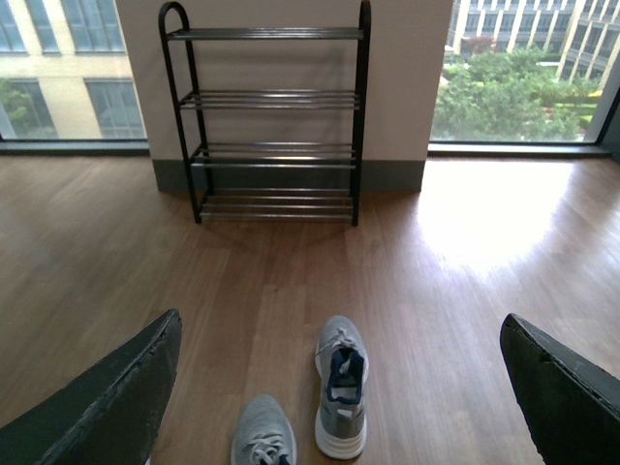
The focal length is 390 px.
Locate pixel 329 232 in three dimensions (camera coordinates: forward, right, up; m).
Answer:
(1.088, 0.055, 0.012)

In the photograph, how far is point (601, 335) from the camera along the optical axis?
0.77 m

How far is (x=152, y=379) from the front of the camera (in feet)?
0.27

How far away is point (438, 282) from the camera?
90.6 cm

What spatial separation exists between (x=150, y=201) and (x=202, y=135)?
11.38 inches

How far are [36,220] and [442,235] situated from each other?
1.19m

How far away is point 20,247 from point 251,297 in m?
0.67

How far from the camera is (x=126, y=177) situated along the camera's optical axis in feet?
4.61

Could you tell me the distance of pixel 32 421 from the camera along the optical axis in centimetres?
6.2

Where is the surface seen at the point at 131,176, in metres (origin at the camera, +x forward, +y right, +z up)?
(1.413, -0.658, 0.222)

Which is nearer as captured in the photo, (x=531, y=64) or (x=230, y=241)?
(x=230, y=241)

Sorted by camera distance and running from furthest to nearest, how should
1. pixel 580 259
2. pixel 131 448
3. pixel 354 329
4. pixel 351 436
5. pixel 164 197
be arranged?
pixel 164 197 > pixel 580 259 > pixel 354 329 > pixel 351 436 > pixel 131 448

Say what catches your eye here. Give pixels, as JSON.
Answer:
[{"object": "rack", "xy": [274, 115]}]

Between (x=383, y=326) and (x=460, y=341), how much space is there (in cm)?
15.2

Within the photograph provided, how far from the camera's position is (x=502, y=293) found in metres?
0.87

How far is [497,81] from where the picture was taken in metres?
1.44

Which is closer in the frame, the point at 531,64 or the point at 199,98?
the point at 199,98

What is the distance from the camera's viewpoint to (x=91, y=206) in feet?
4.00
